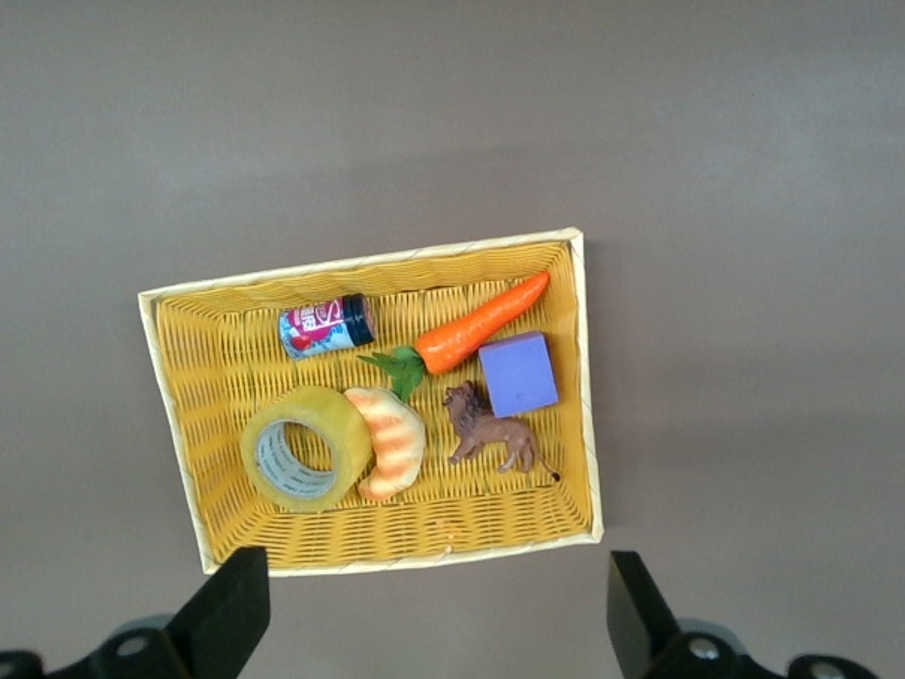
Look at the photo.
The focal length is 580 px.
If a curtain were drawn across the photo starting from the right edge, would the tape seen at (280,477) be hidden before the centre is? No.
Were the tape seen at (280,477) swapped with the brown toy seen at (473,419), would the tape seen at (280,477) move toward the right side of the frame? Yes.
